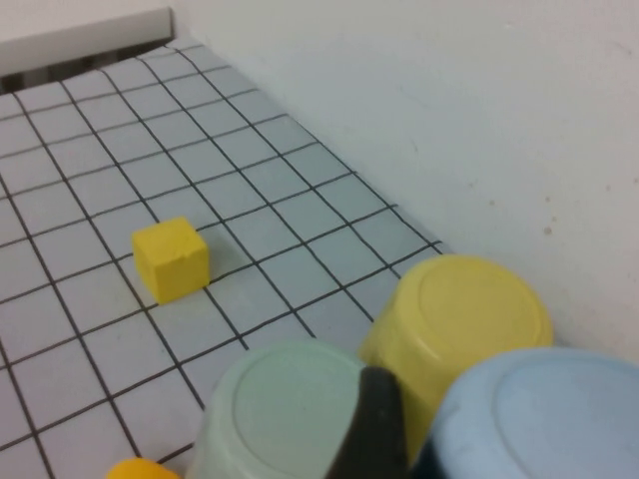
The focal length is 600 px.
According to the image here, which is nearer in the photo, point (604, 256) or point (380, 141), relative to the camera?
point (604, 256)

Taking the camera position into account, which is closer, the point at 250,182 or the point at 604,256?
the point at 604,256

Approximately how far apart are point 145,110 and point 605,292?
1.208ft

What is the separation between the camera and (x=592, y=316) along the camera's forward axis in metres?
0.34

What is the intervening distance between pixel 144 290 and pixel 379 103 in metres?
0.20

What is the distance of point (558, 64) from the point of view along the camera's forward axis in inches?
11.65

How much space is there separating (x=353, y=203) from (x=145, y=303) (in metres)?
0.17

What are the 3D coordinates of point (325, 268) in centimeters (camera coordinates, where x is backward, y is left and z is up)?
(-39.5, -1.0, -1.4)

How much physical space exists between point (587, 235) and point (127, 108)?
363mm

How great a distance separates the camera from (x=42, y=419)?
0.30 metres

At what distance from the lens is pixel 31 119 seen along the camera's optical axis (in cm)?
47.8

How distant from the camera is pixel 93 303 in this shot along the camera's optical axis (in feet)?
1.16

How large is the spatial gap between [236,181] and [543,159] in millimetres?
216

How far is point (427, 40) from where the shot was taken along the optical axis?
0.36 meters

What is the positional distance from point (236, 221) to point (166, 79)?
0.20 metres

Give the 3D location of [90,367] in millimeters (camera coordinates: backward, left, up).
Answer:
(-322, 117, -64)

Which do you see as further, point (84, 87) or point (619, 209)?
point (84, 87)

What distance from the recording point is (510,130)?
33.4cm

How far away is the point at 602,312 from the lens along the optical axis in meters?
0.33

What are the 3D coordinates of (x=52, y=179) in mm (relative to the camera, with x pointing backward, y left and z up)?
(-425, 181, 48)

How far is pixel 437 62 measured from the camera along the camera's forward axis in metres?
0.36
